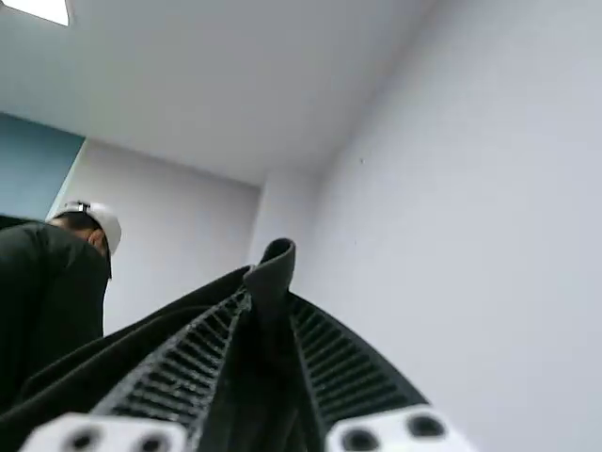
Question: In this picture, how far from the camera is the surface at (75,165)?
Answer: 1.68 m

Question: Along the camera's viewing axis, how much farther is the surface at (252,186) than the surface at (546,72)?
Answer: 1.23 m

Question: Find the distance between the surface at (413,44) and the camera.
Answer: 1.14 m

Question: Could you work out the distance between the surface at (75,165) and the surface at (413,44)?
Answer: 1.32 m

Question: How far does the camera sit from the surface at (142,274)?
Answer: 1.54 m

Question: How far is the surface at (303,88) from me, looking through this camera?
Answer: 1.35 m

